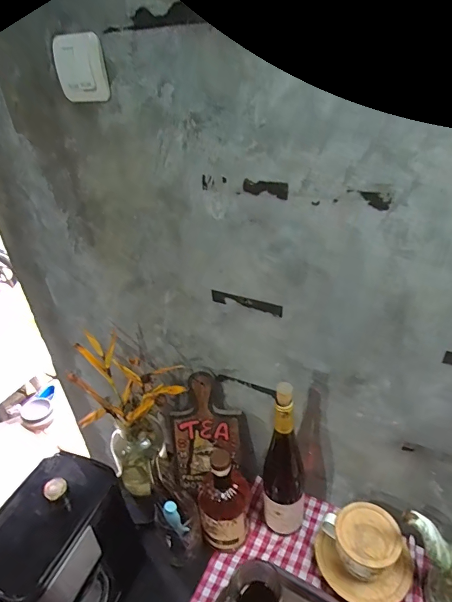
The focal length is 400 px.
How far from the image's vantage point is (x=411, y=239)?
0.461m

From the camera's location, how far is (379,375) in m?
0.577

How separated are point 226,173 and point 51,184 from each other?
0.329m

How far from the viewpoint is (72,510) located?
542mm

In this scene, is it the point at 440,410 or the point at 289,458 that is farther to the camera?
the point at 289,458

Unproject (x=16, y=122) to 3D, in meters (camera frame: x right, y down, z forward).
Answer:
(-0.349, -0.297, 0.663)

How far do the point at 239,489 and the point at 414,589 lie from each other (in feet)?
1.041

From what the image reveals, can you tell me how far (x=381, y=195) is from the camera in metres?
0.449

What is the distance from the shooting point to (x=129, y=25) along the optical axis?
48.4cm

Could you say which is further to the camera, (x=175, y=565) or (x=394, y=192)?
(x=175, y=565)

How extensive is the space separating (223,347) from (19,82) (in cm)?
51.0

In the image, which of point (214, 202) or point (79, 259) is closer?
point (214, 202)

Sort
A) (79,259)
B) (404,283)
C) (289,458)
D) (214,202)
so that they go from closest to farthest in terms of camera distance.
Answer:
1. (404,283)
2. (214,202)
3. (289,458)
4. (79,259)

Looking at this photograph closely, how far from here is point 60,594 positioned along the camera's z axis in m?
0.494

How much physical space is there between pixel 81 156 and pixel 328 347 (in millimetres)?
483

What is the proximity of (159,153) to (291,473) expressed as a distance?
0.545m

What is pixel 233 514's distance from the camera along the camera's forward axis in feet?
2.187

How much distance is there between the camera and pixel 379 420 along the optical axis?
2.044 ft

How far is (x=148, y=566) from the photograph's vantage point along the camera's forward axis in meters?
0.668

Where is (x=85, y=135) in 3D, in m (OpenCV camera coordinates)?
(-0.211, -0.249, 0.599)

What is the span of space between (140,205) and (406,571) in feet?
2.380

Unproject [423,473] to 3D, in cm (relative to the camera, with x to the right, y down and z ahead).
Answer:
(31.7, 27.8, 63.8)

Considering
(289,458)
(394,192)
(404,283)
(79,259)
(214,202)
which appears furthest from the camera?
(79,259)
